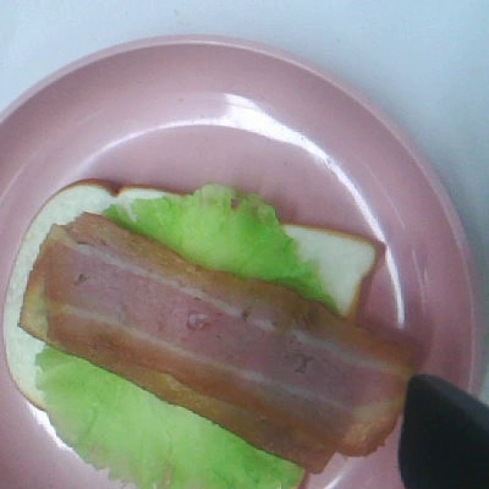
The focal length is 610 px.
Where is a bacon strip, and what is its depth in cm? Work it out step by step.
Location: (264, 361)
Endpoints: (40, 252), (393, 426)
Size in pixels = √((393 − 40)² + (426 − 252)²) = 394 px
True size ≈ 13.8 cm
Depth = focal length × true size / size in pixels = 610 × 13.8 / 394 = 21.4 cm
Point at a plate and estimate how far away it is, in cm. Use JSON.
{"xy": [174, 113], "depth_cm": 24.5}
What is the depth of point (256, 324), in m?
0.214
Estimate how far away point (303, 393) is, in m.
0.209
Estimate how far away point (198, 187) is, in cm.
24.5
